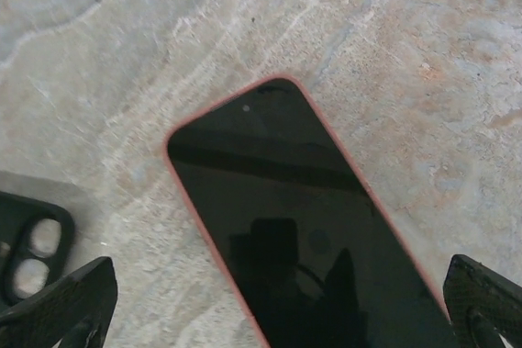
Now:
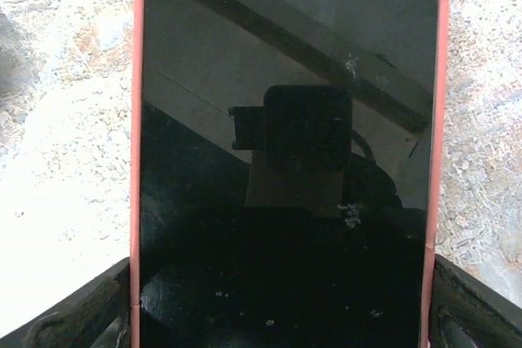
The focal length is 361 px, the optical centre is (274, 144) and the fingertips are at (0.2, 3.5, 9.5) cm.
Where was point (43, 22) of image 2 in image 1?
[98, 180]
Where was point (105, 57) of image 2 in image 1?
[138, 186]
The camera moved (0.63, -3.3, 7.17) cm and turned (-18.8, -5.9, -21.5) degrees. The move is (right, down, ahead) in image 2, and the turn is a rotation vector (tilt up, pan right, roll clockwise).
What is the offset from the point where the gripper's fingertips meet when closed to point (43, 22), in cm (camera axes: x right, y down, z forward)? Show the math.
Same point in image 1: (98, 180)
Lens distortion: small
Without the rotation = (98, 180) rotated by (18.8, 5.9, 21.5) degrees = (155, 2)
Shift in x = 155 − 43 = 112 px
Pixels from centre = 155 − 274 = -119 px
Depth = (focal length × move right − pixels from centre × move ahead) ÷ shift = (361 × 0.63 − (-119) × 7.17) ÷ 112 = (227.43 − (-853.23)) ÷ 112 = 1080.66 ÷ 112 = 9.6 cm
Right of the camera = (x − centre x) × depth ÷ focal length = (43 − 274) × 9.6 ÷ 361 = -6.1 cm
Down from the camera = (y − centre y) × depth ÷ focal length = (22 − 144) × 9.6 ÷ 361 = -3.2 cm
From the fingertips = (right, down, depth) − fingertips = (-6.1, -3.2, 9.6) − (0.2, 3.5, 9.5) = (-6.3, -6.7, 0.1) cm
Is that point where the fingertips would close? no
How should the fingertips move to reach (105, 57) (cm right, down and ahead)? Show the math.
Same point in image 1: (138, 186)
Lens distortion: small
Without the rotation = (138, 186) rotated by (18.8, 5.9, 21.5) degrees = (191, 23)
Shift in x = 191 − 105 = 86 px
Pixels from centre = 191 − 274 = -83 px
Depth = (focal length × move right − pixels from centre × move ahead) ÷ shift = (361 × 0.63 − (-83) × 7.17) ÷ 86 = (227.43 − (-595.11)) ÷ 86 = 822.54 ÷ 86 = 9.6 cm
Right of the camera = (x − centre x) × depth ÷ focal length = (105 − 274) × 9.6 ÷ 361 = -4.5 cm
Down from the camera = (y − centre y) × depth ÷ focal length = (57 − 144) × 9.6 ÷ 361 = -2.3 cm
From the fingertips = (right, down, depth) − fingertips = (-4.5, -2.3, 9.6) − (0.2, 3.5, 9.5) = (-4.7, -5.8, 0.1) cm
Is that point where the fingertips would close? no
